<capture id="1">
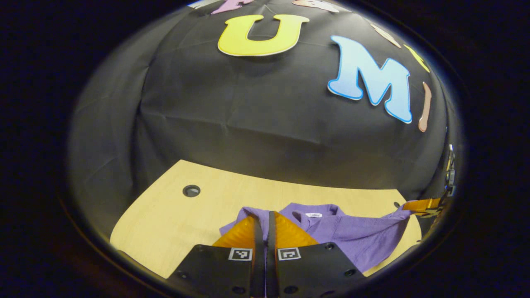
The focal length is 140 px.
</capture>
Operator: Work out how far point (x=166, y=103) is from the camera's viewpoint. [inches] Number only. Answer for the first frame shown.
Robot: 16.5
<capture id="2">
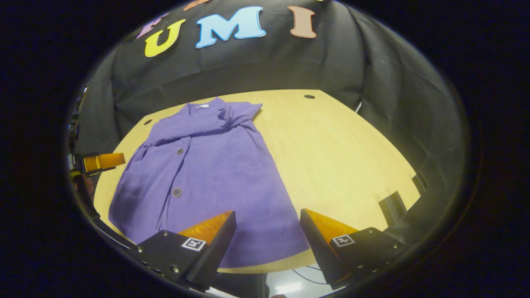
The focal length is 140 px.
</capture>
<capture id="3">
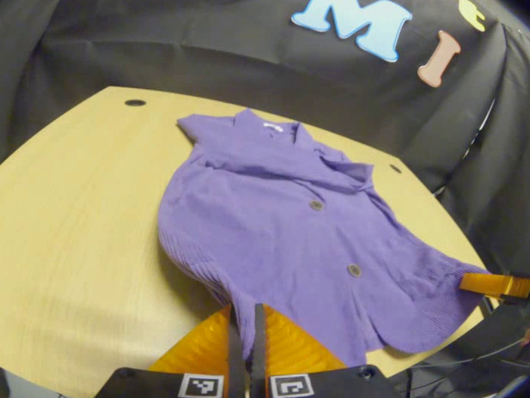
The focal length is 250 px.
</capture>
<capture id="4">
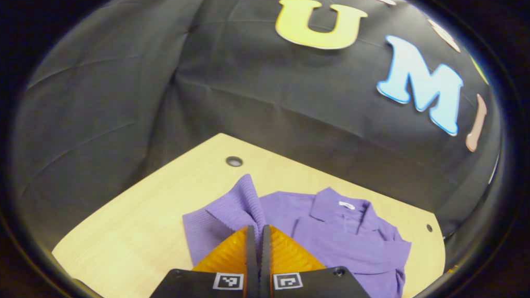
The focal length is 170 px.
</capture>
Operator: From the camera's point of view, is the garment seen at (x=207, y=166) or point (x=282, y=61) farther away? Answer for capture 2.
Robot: point (x=282, y=61)
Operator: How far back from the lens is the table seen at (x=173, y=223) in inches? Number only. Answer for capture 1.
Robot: 8.9
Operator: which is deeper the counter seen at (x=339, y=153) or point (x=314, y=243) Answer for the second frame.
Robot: counter seen at (x=339, y=153)
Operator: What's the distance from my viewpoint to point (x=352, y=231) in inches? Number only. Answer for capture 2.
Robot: 3.0
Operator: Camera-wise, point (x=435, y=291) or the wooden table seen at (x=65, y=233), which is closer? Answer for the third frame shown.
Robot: wooden table seen at (x=65, y=233)
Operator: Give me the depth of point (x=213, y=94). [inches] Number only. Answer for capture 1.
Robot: 16.3
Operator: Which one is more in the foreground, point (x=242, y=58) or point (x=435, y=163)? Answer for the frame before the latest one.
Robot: point (x=242, y=58)
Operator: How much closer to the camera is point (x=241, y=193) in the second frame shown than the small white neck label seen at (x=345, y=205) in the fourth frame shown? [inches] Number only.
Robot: 8.1
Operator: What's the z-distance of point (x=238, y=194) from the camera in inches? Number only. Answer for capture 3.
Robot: 14.5
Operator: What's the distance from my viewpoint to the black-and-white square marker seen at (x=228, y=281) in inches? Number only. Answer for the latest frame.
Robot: 2.2
